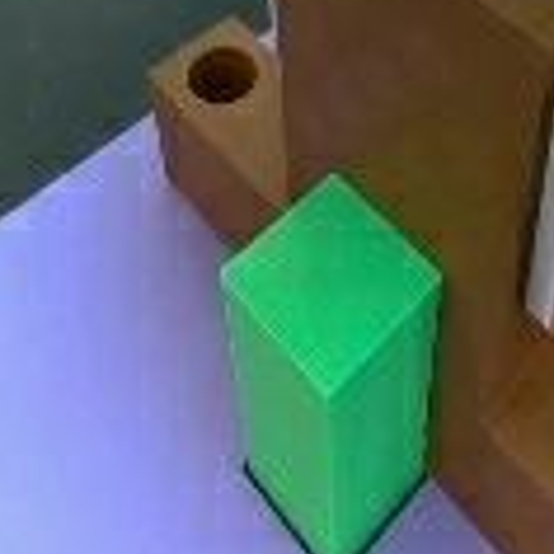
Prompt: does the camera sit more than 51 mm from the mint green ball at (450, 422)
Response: No mint green ball in this image

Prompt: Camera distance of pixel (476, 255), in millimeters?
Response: 124 mm

